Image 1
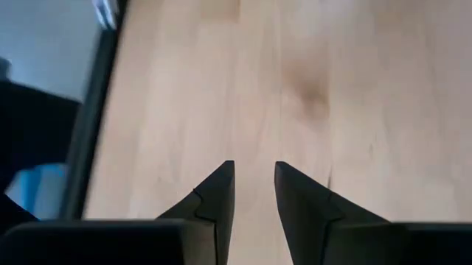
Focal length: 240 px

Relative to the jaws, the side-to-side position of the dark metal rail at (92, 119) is 16.6 centimeters left.
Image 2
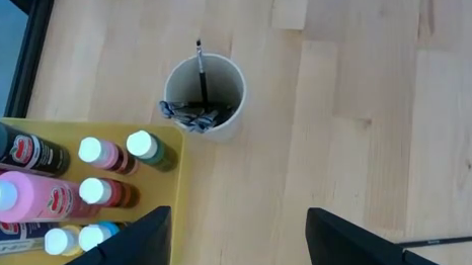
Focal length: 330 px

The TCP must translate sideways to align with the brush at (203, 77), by 1.5 centimeters left.
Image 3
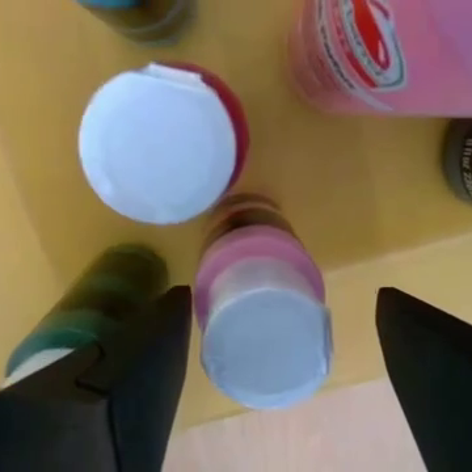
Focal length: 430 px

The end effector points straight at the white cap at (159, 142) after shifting 2.6 centimeters left and 4.4 centimeters up.
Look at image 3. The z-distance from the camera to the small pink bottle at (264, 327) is 8.2 centimeters.
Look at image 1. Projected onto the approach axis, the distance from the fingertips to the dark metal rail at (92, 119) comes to 15.3 centimeters.
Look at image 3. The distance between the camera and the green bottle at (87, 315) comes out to 11.9 centimeters.
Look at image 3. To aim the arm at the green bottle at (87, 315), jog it 5.6 centimeters left and 0.8 centimeters down.
